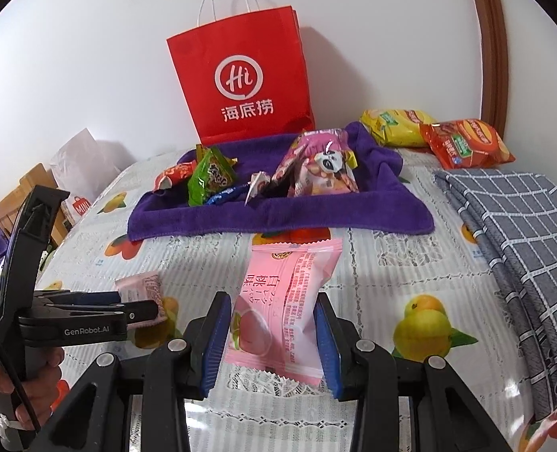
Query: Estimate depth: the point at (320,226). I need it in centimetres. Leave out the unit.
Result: 26.4
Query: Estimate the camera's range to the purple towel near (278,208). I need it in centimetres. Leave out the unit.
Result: 26.1
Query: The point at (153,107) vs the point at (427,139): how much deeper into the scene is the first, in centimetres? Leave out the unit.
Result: 15.9
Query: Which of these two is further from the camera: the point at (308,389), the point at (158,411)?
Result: point at (308,389)
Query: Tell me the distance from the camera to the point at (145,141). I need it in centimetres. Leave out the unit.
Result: 57.2
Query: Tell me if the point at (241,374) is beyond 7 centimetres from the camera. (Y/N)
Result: Y
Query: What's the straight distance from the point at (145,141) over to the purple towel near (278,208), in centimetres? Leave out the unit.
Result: 52.3
